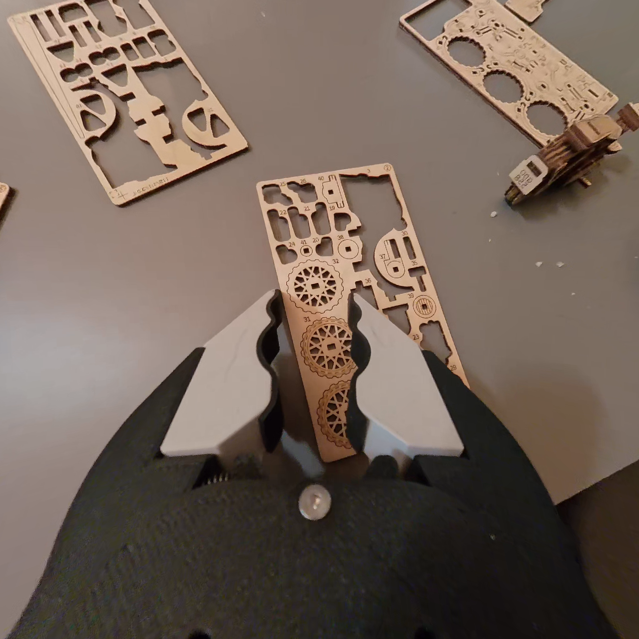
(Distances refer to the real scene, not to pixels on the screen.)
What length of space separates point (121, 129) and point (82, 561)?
0.739ft

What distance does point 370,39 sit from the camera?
0.692 feet

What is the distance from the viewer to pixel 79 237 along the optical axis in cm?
15.5

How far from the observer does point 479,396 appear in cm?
15.5

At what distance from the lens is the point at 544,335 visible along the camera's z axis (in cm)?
16.7

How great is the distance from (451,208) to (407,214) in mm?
34

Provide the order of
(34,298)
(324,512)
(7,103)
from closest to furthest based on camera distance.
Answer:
(324,512) → (34,298) → (7,103)

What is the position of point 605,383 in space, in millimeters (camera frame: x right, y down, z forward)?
(174, 39, 163)

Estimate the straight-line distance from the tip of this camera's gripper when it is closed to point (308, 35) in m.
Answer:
0.21

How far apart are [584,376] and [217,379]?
209 mm

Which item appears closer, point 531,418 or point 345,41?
point 531,418

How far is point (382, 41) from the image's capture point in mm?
212

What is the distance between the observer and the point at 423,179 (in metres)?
0.19

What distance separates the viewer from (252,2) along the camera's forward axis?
0.686 ft

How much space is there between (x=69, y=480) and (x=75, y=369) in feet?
0.17

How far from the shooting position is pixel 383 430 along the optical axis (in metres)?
0.07

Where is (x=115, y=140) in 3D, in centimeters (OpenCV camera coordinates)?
(-13.0, -11.4, 17.1)

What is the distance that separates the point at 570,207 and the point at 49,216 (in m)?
0.34

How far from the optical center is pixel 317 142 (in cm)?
18.5

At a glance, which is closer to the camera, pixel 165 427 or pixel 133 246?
pixel 165 427

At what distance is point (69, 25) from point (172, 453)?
0.974 feet

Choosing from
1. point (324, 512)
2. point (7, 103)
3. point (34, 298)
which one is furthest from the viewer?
point (7, 103)

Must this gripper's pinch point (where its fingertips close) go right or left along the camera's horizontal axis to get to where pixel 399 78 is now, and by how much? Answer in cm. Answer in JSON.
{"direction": "right", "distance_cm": 6.1}

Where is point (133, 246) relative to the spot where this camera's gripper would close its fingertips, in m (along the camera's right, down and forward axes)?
(-0.109, -0.028, 0.004)

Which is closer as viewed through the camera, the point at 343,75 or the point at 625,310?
the point at 625,310

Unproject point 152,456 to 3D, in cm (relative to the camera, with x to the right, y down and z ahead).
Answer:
(-3.8, 3.1, 6.1)

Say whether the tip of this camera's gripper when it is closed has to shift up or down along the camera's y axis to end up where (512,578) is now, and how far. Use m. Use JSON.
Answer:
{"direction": "down", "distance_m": 0.055}
